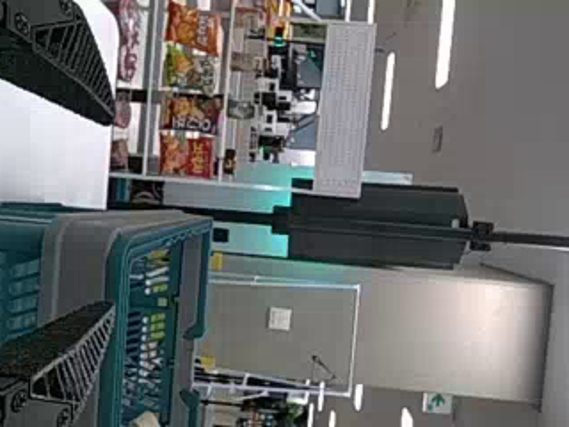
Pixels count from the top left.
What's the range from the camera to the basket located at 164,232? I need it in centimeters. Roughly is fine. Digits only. 33
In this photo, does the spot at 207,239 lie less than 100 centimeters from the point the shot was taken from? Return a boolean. true
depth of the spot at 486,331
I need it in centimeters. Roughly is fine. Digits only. 227
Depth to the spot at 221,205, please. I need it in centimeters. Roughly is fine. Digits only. 233
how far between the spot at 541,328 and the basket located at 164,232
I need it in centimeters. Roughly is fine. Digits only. 258
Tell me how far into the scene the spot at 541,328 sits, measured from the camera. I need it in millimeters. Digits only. 2272
